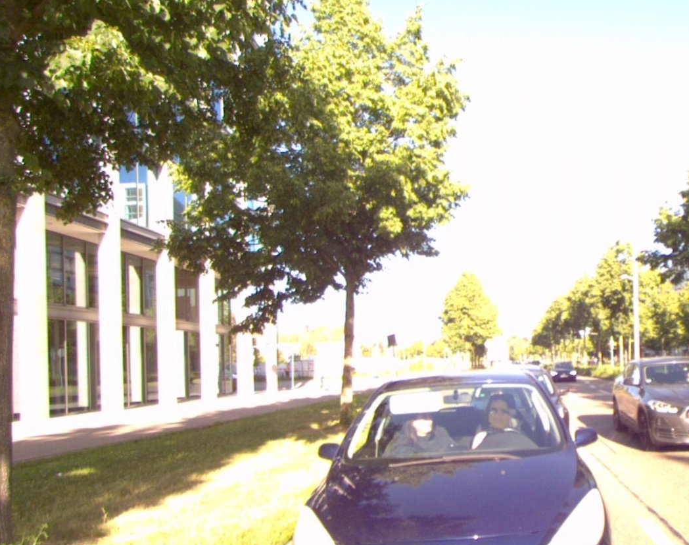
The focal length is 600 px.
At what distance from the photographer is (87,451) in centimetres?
1381

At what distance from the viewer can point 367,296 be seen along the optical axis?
15027mm

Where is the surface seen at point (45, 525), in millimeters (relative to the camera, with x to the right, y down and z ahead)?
(-3089, 2758, 7165)

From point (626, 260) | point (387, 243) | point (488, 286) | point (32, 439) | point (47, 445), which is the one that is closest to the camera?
point (387, 243)

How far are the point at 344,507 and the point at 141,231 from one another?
84.3 ft

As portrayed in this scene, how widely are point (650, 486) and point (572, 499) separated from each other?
4655 mm

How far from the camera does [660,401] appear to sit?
335 inches

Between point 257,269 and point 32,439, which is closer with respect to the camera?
point 257,269

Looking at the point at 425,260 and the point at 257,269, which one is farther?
the point at 425,260

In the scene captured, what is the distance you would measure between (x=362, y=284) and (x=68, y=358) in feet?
44.3

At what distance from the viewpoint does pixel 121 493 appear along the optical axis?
341 inches

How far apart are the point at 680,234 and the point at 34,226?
2293cm

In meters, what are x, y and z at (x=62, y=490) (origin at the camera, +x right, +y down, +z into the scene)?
(-3.63, 2.99, 8.97)

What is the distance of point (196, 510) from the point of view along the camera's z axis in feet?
23.5

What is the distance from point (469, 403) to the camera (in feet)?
13.8

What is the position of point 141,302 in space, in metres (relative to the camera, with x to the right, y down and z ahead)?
(-9.46, 1.73, 33.49)

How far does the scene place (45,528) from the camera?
7099mm

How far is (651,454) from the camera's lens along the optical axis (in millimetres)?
8600

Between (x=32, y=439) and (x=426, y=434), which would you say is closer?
(x=426, y=434)

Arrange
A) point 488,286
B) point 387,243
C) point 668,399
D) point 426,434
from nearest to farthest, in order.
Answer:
point 426,434 → point 668,399 → point 387,243 → point 488,286

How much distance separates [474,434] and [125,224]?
77.1 feet

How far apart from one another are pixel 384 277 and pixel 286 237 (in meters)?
3.88

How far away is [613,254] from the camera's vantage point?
4057cm
